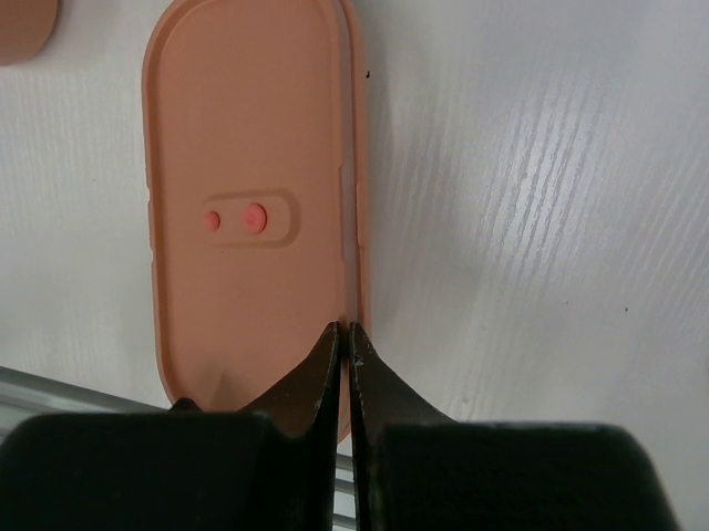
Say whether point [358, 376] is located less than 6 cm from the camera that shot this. No.
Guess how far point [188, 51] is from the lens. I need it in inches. About 6.5 in.
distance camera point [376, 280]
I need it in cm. About 21.5 cm.
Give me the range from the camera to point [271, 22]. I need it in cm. About 15.0 cm.
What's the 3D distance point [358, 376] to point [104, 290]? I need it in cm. About 20.4 cm.
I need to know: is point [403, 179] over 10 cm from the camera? Yes.
